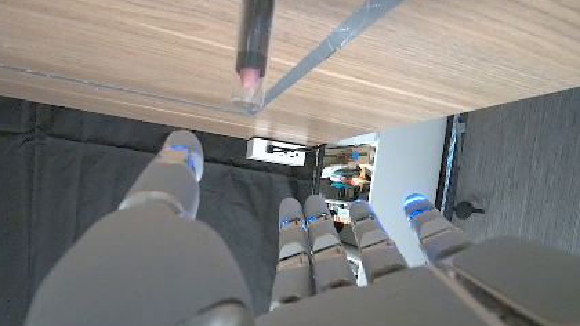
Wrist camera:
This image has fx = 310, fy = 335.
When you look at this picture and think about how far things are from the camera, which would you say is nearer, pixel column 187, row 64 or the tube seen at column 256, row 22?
the tube seen at column 256, row 22
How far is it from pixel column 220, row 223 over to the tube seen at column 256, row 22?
75.7 cm
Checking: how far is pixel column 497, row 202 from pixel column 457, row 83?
152.4 cm
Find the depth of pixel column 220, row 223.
86.6 cm
